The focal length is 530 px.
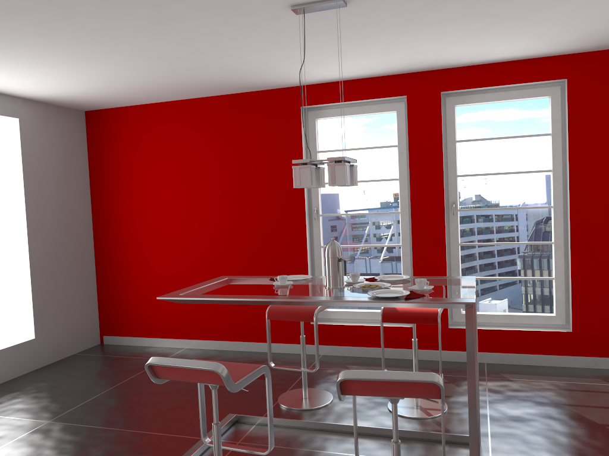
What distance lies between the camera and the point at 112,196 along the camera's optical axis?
5.76m

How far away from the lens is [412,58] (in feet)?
13.8

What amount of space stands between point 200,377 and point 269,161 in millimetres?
3197

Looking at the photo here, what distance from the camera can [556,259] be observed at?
4.53m

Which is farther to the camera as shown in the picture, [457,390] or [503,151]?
[503,151]

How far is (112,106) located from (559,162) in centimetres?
443

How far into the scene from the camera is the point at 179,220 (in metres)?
5.53

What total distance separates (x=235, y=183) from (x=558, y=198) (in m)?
2.98

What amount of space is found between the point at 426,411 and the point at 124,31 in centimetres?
318

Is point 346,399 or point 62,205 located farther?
point 62,205

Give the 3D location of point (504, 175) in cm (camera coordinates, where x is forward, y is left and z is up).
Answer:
(463, -175, 46)

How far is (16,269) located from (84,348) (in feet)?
3.82

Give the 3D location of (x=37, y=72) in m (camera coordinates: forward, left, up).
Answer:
(4.11, 2.08, 1.22)

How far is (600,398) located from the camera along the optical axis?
12.3 ft

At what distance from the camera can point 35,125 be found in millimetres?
5146

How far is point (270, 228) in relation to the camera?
521cm

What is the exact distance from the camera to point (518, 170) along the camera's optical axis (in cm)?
459

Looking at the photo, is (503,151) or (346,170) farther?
(503,151)

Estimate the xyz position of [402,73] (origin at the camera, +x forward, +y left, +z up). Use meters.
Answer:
(4.72, -0.87, 1.39)

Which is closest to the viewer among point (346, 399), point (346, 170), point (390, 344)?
point (346, 170)

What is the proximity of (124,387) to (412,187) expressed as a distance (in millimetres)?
3038

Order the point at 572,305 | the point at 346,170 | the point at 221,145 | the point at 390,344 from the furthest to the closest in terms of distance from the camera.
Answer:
1. the point at 221,145
2. the point at 390,344
3. the point at 572,305
4. the point at 346,170

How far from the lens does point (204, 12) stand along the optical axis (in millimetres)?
3008
